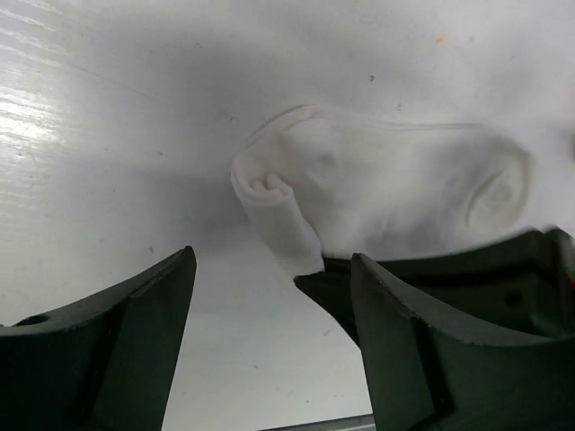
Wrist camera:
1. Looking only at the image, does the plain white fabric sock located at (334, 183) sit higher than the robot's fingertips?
yes
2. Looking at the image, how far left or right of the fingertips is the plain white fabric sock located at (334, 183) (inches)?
right: 1.3 in
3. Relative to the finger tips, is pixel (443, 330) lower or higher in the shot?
lower
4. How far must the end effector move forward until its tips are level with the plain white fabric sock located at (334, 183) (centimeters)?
6.1 cm
